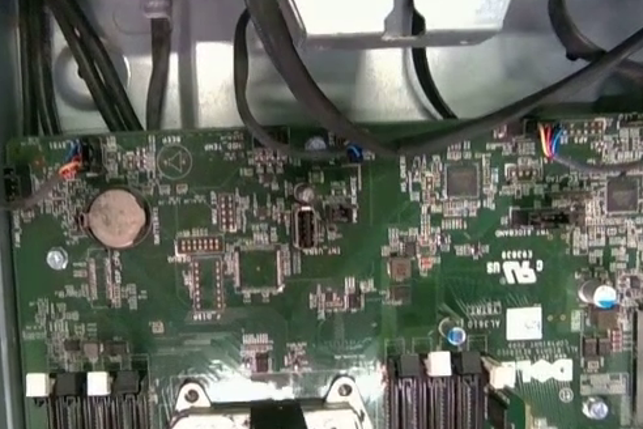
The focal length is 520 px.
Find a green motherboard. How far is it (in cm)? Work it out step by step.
Pixel: (476, 279)
Endpoints: (18, 321), (635, 321)
Span in the image = 635 − 18 = 617 px
Physical span ≈ 22.6 cm
Depth = focal length × physical span / span in the image = 520 × 22.6 / 617 = 19.0 cm
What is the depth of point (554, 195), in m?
0.183
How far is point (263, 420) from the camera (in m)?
0.140
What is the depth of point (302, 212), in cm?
17.5
